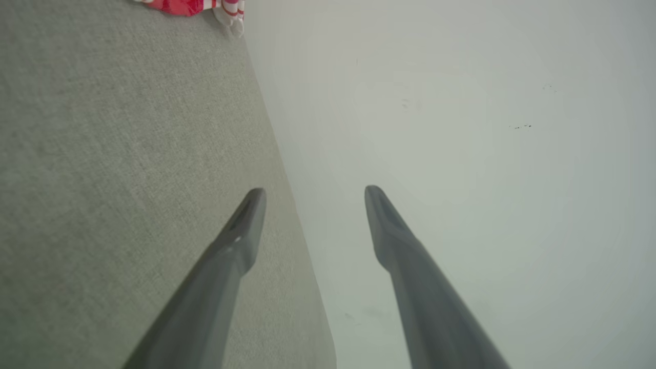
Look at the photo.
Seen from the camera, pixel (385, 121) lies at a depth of 0.572 m.
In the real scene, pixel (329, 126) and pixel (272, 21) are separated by 0.243 m, point to point.
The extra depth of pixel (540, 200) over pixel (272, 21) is 0.145 m.
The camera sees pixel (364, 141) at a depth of 0.597 m.
